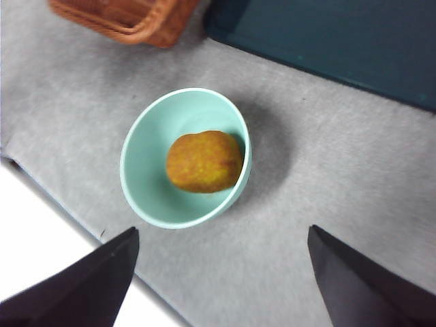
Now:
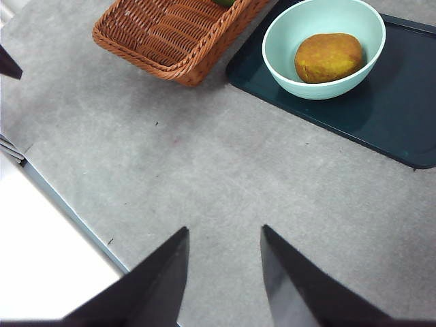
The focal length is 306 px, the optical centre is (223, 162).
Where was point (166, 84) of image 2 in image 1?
[139, 49]
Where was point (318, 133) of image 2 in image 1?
[317, 85]
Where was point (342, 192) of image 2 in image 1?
[349, 153]
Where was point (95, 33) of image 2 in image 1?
[50, 1]
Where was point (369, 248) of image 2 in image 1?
[385, 217]
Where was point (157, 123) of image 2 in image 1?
[134, 96]
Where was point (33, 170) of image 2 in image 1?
[17, 164]
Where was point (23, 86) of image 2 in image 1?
out of view
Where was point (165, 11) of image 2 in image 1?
out of view
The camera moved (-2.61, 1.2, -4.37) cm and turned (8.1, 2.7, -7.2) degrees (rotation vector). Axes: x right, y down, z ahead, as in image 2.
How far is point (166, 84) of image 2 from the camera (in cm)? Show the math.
Same point in image 1: (139, 49)
Lens distortion: small
With the camera's turn undone = (139, 49) rotated by (-8.1, -2.7, 7.2) degrees = (139, 85)
Parallax in x = 139 − 166 = -27 px
Pixels from centre = 139 − 223 = -84 px
Depth = (focal length × move right − pixels from centre × move ahead) / parallax = (306 × (-2.61) − (-84) × (-4.37)) / (-27) = (-798.66 − 367.08) / (-27) = -1165.74 / (-27) = 43.2 cm
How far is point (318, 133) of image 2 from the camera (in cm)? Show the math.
Same point in image 1: (317, 85)
Lens distortion: small
With the camera's turn undone = (317, 85) rotated by (-8.1, -2.7, 7.2) degrees = (305, 141)
Parallax in x = 305 − 318 = -13 px
Pixels from centre = 305 − 223 = 82 px
Depth = (focal length × move right − pixels from centre × move ahead) / parallax = (306 × (-2.61) − 82 × (-4.37)) / (-13) = (-798.66 − (-358.34)) / (-13) = -440.32 / (-13) = 33.9 cm
